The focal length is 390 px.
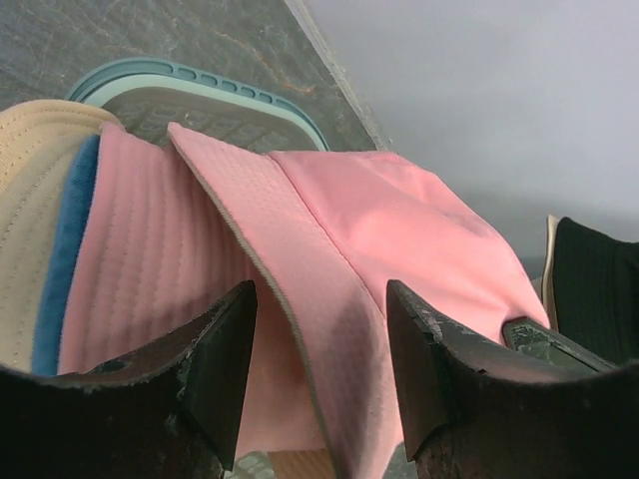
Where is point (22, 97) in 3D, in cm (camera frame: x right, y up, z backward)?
(-25.0, 11.7, -31.8)

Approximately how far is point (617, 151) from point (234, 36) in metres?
0.57

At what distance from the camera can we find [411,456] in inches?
4.18

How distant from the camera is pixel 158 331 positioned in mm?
124

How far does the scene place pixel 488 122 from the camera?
24.22 inches

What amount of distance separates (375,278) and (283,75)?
0.48 metres

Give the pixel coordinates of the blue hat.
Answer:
(63,258)

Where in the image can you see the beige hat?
(26, 200)

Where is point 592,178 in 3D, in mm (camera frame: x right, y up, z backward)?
(433, 98, -626)

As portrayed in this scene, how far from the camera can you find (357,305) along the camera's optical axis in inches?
5.62

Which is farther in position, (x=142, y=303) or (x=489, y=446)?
(x=142, y=303)

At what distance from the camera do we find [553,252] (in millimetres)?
375

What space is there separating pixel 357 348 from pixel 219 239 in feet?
0.21

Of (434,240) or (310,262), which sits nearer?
(310,262)

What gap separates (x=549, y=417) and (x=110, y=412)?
0.179 ft

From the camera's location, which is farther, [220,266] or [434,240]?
[434,240]

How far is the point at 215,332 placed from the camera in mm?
94

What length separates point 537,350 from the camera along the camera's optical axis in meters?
0.19

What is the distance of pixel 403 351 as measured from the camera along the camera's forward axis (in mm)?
115
